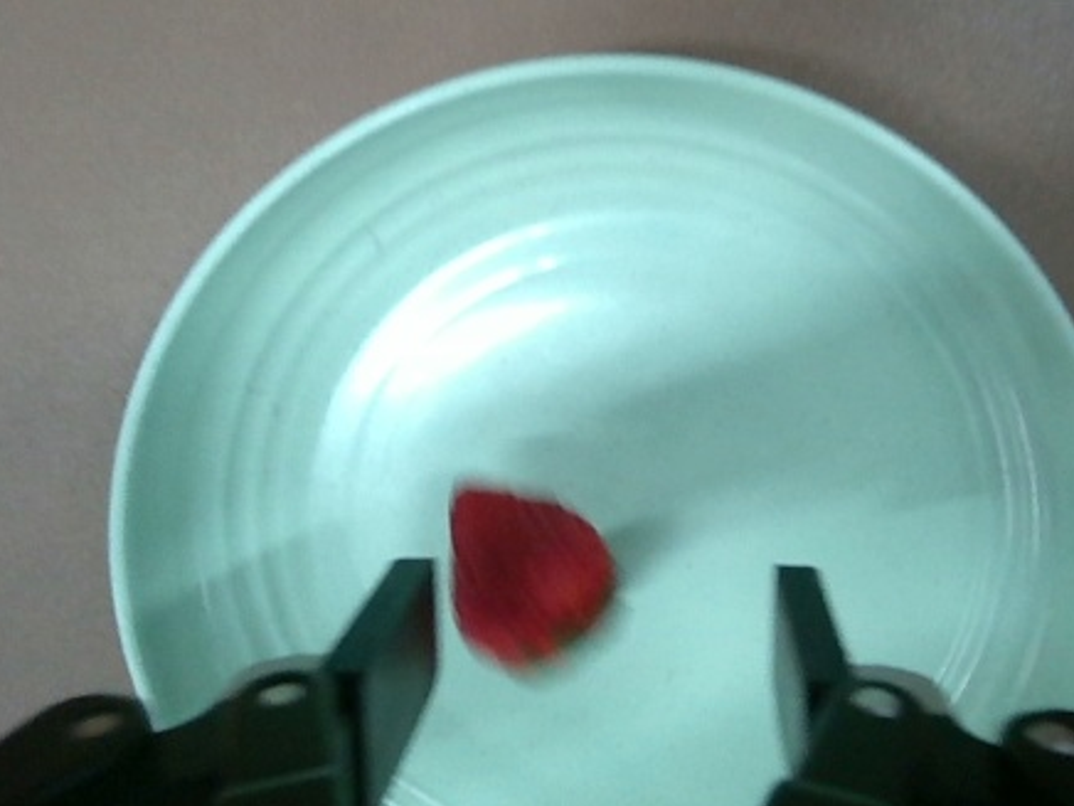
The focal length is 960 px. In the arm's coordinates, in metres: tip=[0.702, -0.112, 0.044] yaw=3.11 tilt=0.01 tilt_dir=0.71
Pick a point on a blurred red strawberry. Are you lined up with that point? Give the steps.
Blurred red strawberry: at (530, 573)
Spot straight below the gripper: (608, 609)
Gap right in the picture ≈ -0.013 m
Gap up in the picture ≈ 0.009 m
Picture right, in the arm's axes = (cos(yaw), sin(yaw)) = (cos(3.11), sin(3.11)) = (-1.000, 0.032)
Picture up, in the arm's axes = (-sin(yaw), cos(yaw)) = (-0.032, -1.000)
Move = gap right × picture right + gap up × picture up = -0.013 × (-1.000, 0.032) + 0.009 × (-0.032, -1.000) = (0.013, -0.009) m
Target = tip + move = (0.702, -0.112) + (0.013, -0.009) = (0.715, -0.121) m
Distance to move = √(0.013² + (-0.009)²) = 0.016 m
Lined up (within 0.02 m)? 0.016 < 0.02, so yes
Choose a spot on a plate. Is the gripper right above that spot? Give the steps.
Plate: at (683, 247)
Spot straight below the gripper: (608, 609)
Gap right in the picture ≈ 0.015 m
Gap up in the picture ≈ 0.066 m
Picture right, in the arm's axes = (cos(yaw), sin(yaw)) = (cos(3.11), sin(3.11)) = (-1.000, 0.032)
Picture up, in the arm's axes = (-sin(yaw), cos(yaw)) = (-0.032, -1.000)
Move = gap right × picture right + gap up × picture up = 0.015 × (-1.000, 0.032) + 0.066 × (-0.032, -1.000) = (-0.017, -0.066) m
Target = tip + move = (0.702, -0.112) + (-0.017, -0.066) = (0.685, -0.178) m
Distance to move = √((-0.017)² + (-0.066)²) = 0.068 m
Lined up (within 0.02 m)? 0.068 ≥ 0.02, so no
